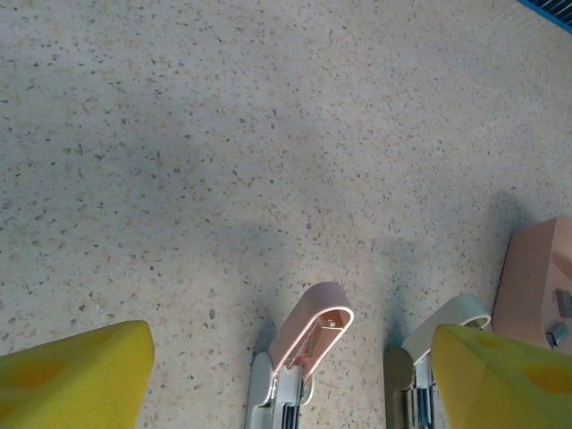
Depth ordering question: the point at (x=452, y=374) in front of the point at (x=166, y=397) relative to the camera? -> yes
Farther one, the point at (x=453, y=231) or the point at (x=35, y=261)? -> the point at (x=453, y=231)
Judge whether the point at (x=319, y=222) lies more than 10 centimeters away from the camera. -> yes
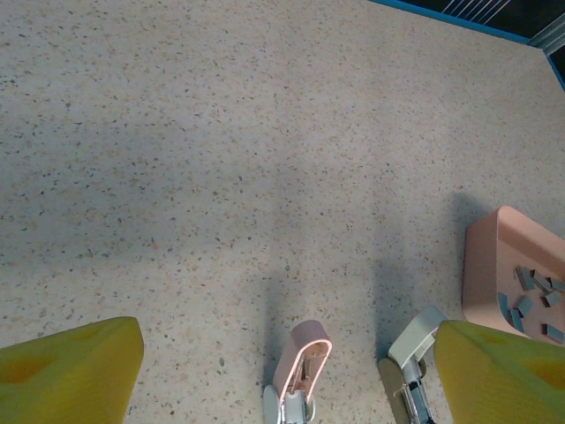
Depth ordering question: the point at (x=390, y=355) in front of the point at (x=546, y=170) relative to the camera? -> yes
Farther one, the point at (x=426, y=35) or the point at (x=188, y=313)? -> the point at (x=426, y=35)
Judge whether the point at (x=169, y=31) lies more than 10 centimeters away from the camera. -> yes
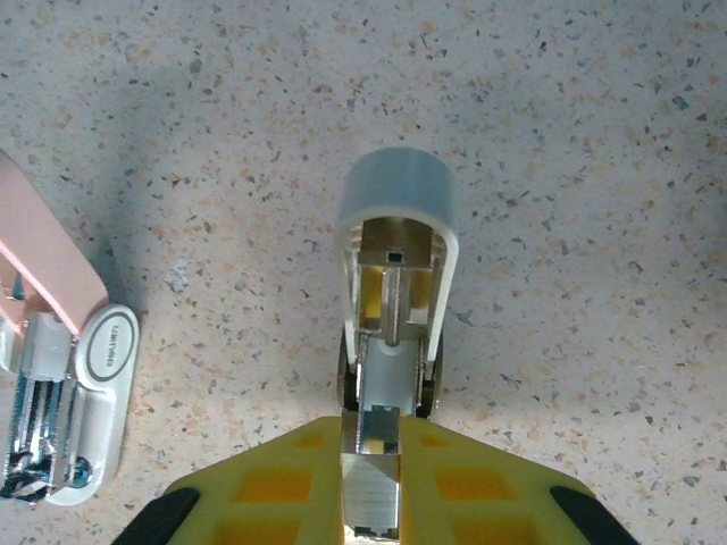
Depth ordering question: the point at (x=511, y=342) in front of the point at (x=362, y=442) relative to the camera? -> no
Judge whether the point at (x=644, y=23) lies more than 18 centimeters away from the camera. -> no
